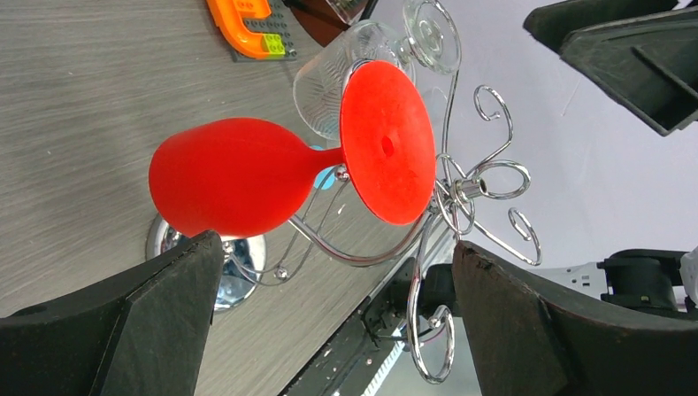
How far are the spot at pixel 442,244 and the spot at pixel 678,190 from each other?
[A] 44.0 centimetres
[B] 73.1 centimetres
[A] 44.0 centimetres
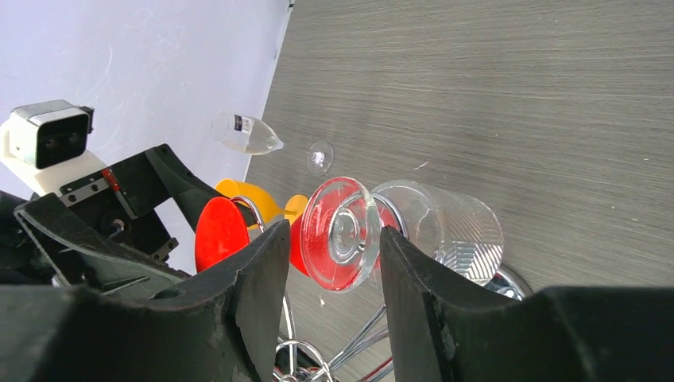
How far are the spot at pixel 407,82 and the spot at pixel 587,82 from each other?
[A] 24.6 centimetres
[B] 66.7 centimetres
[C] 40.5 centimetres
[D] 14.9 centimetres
[A] 24.6 centimetres
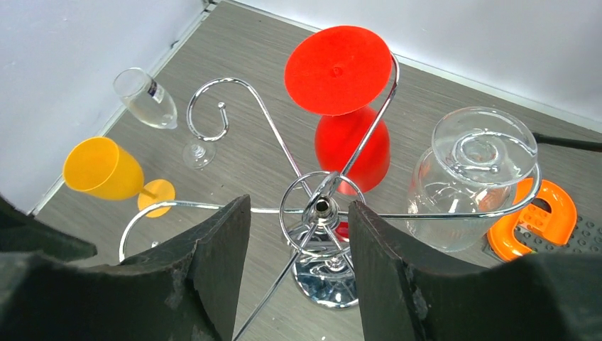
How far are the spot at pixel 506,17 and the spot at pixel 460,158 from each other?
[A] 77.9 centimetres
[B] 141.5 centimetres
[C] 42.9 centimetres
[C] 42.9 centimetres
